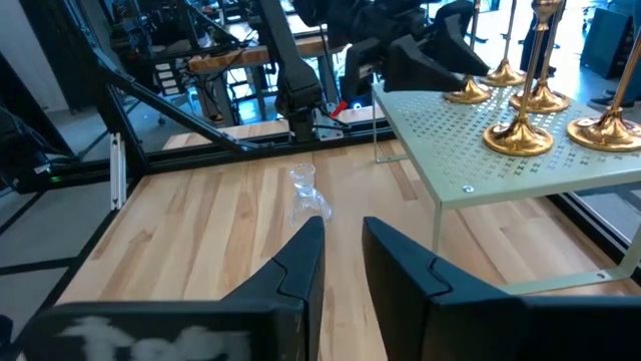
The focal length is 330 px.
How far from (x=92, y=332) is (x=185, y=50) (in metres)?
1.87

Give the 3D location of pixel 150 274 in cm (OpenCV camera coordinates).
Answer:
(-24.3, 13.8, 46.9)

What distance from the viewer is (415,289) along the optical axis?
66 mm

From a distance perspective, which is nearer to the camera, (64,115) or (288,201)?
(288,201)

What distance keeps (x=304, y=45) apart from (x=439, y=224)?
4.018ft

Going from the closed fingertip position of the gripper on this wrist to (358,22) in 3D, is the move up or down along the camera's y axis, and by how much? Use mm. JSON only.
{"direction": "up", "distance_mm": 200}

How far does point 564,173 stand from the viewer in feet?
0.98

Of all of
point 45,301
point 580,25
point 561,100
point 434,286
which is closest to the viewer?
point 434,286

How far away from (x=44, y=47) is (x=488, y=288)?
4.51 meters

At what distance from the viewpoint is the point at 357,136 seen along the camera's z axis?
69.1 cm

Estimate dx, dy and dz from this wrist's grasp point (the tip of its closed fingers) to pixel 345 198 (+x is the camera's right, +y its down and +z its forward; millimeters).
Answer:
(35, 14, 446)

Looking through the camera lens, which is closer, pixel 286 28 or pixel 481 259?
pixel 481 259

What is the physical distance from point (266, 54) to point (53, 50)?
3.12 metres

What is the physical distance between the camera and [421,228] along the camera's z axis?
473 mm

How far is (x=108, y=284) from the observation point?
46.3 centimetres

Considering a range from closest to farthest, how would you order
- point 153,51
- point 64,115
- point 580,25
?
point 153,51
point 580,25
point 64,115

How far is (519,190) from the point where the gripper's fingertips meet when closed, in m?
0.25

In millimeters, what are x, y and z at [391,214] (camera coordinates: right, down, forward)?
(113, 55, 506)

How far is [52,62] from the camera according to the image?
11.070 ft

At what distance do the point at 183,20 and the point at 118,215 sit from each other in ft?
4.39

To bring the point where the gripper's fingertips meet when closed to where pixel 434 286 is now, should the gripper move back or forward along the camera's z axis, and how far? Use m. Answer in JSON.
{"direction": "back", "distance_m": 0.047}

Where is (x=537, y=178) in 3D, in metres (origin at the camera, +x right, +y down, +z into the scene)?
(0.201, 0.000, 0.296)

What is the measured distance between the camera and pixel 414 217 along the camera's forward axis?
1.617 feet

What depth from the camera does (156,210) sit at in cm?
59.8

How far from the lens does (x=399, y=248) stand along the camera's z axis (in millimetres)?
81

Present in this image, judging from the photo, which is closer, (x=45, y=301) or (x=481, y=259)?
(x=481, y=259)

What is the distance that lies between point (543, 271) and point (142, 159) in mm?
723
